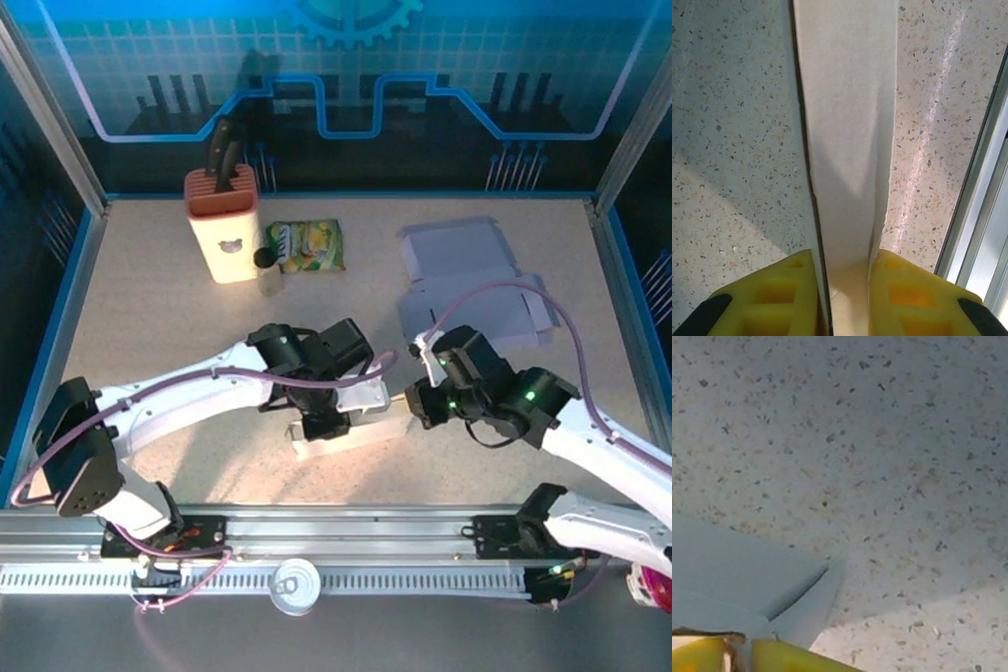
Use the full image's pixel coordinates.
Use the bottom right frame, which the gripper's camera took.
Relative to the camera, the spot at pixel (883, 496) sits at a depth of 244 millimeters.
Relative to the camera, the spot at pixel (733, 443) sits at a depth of 250 millimeters.
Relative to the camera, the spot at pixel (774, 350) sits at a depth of 252 millimeters.
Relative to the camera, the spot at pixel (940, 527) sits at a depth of 242 millimeters.
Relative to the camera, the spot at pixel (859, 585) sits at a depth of 242 millimeters.
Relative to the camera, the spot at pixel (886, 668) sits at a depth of 239 millimeters.
